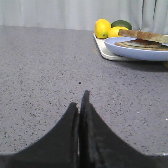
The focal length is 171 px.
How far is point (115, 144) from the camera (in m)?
0.071
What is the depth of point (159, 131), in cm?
24.9
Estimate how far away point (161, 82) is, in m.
0.379
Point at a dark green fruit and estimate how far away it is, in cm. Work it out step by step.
Location: (121, 24)
Endpoints: (111, 23), (131, 25)
Size in pixels = sqrt((131 - 111)^2 + (25 - 23)^2) = 20 px
Real size: about 7.2 cm
Depth = focal length * real size / size in pixels = 171 * 7.2 / 20 = 61.6 cm
